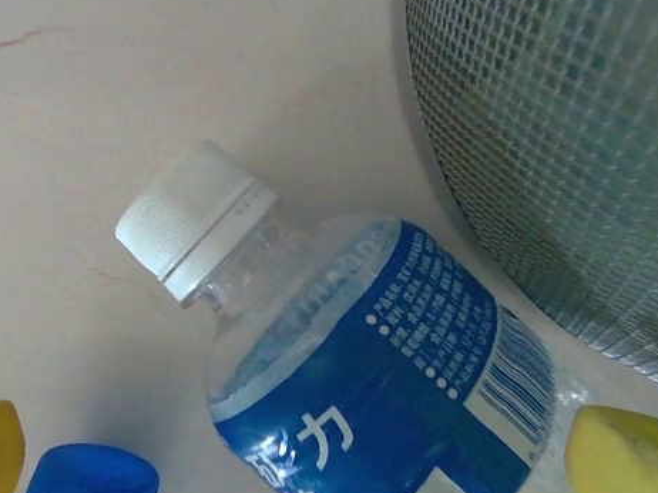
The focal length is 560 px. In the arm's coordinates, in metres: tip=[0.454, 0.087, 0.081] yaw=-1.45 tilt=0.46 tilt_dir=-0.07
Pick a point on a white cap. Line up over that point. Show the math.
White cap: pixel (195, 221)
Spot straight below the gripper: (296, 427)
Error right in the picture ≈ -0.018 m
Error up in the picture ≈ 0.034 m
Picture right, in the arm's axes = (cos(yaw), sin(yaw)) = (cos(-1.45), sin(-1.45)) = (0.121, -0.993)
Picture up, in the arm's axes = (-sin(yaw), cos(yaw)) = (0.993, 0.121)
Move = error right × picture right + error up × picture up = -0.018 × (0.121, -0.993) + 0.034 × (0.993, 0.121) = (0.032, 0.022) m
Target = tip + move = (0.454, 0.087) + (0.032, 0.022) = (0.486, 0.109) m
Length of the move = √(0.032² + 0.022²) = 0.039 m
Already lined up (within 0.02 m)? 0.039 ≥ 0.02, so no
